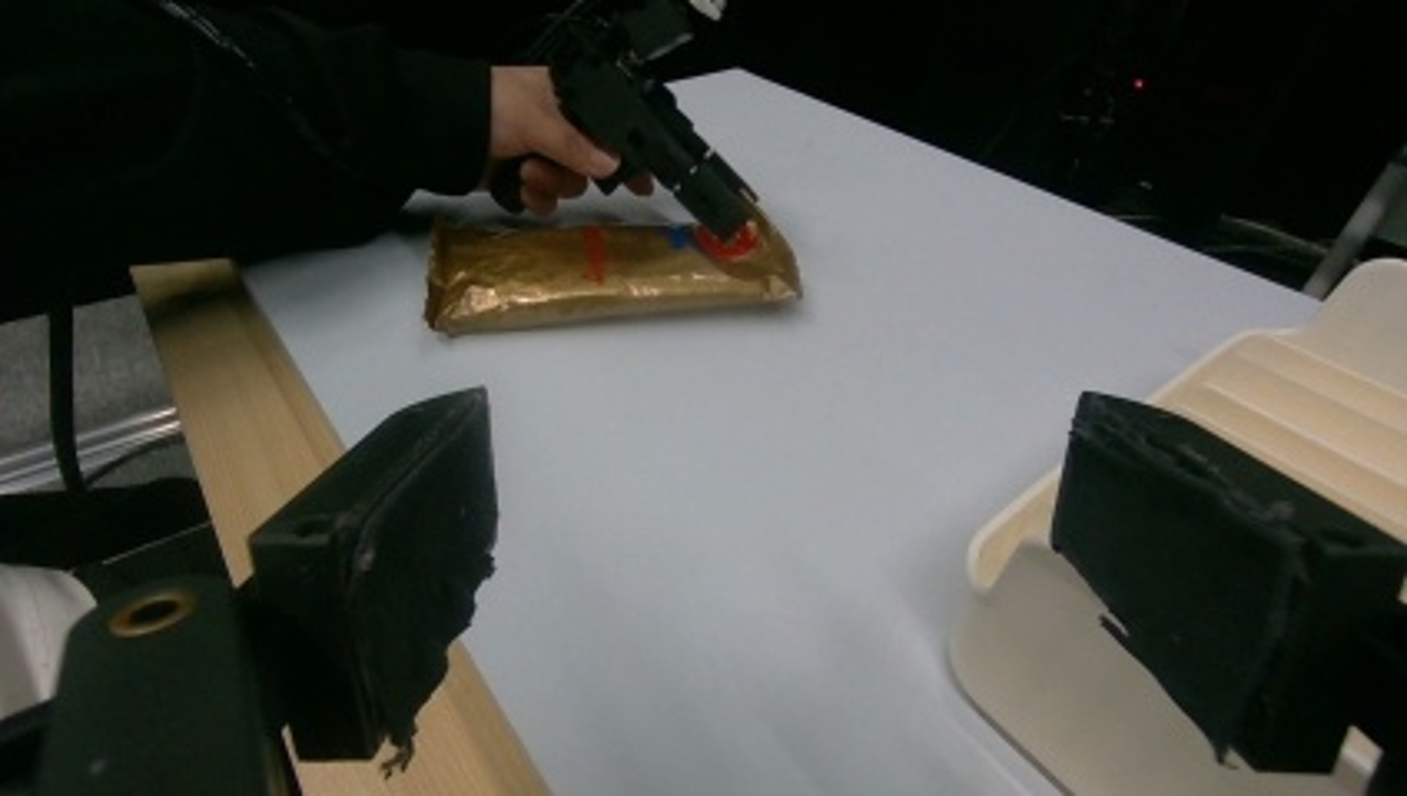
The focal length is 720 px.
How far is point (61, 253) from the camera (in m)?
0.322
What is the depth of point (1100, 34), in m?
1.645
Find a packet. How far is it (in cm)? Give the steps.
Position in the image: (519, 276)
Edges: (429, 275), (794, 271)
Size in the image = √((794 - 429)² + (275 - 271)²) = 365 px
Real size ≈ 19.1 cm
Depth = focal length · real size / size in the image = 720 · 19.1 / 365 = 37.7 cm
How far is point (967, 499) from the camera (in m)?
0.296
